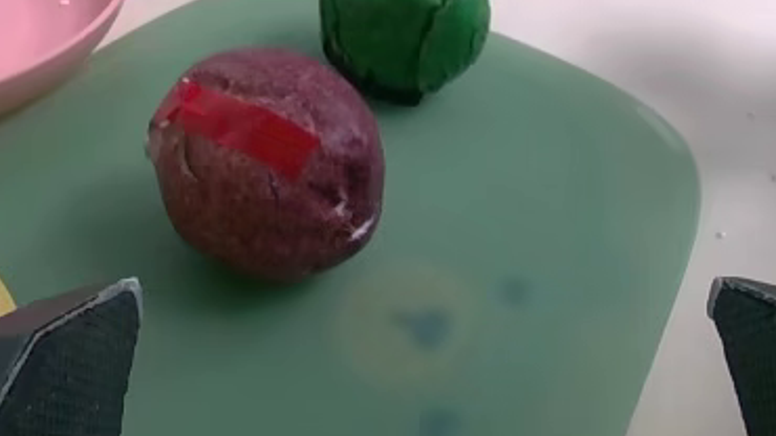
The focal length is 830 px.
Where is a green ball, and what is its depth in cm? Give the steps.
Location: (405, 13)
Endpoints: (321, 16), (489, 16)
Span in pixels = 489 − 321 = 168 px
True span ≈ 5.4 cm
Distance from the camera = focal length × true span ÷ span in pixels = 830 × 5.4 ÷ 168 = 26.7 cm
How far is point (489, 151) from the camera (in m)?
0.274
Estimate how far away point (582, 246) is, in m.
0.246
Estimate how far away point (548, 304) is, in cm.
22.7
